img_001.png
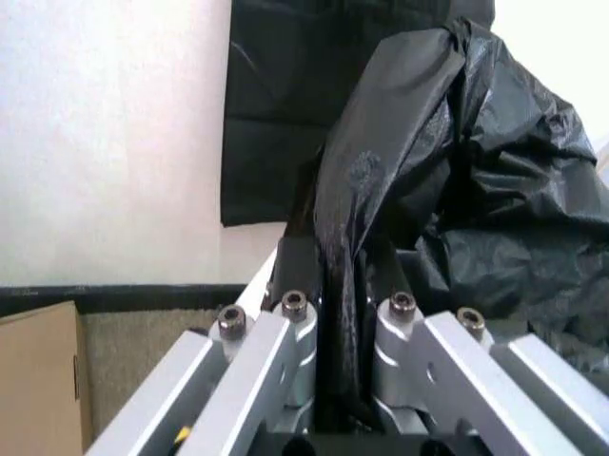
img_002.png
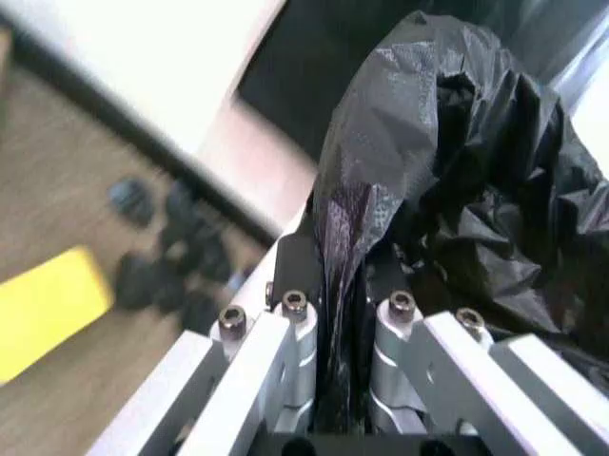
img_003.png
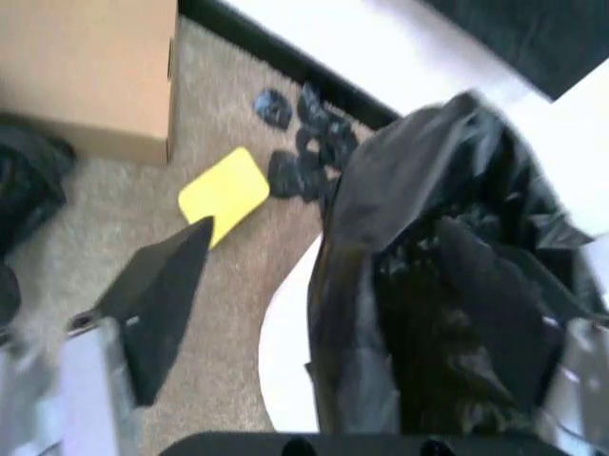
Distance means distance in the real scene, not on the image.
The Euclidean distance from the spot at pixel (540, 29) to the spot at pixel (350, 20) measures 22.6 centimetres.
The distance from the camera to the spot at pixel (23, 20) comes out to 33.5 centimetres.
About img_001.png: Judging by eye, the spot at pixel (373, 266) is 10.0 centimetres from the camera.
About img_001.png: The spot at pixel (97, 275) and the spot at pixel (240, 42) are 35.6 centimetres apart.
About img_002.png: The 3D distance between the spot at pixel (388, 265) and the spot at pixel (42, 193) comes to 44.4 centimetres.
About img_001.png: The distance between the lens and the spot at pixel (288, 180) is 40.4 centimetres.
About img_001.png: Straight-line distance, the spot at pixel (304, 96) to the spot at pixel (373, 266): 28.0 centimetres.
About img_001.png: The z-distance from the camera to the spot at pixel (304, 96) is 35.1 centimetres.
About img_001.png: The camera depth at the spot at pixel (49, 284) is 46.4 centimetres.
